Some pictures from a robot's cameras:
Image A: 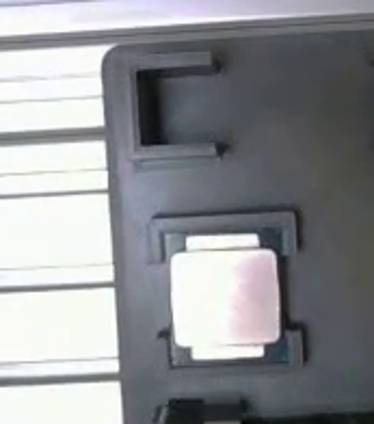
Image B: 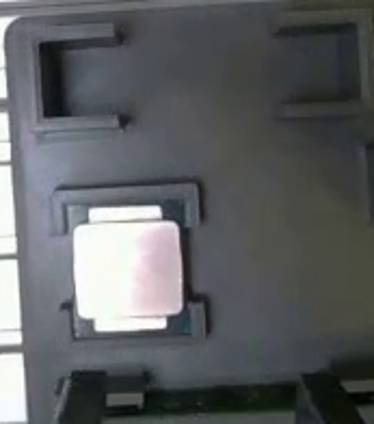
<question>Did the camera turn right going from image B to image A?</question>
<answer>No</answer>
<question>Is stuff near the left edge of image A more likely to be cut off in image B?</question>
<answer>Yes</answer>
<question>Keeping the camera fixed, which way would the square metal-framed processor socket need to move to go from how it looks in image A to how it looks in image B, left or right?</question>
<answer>Left</answer>
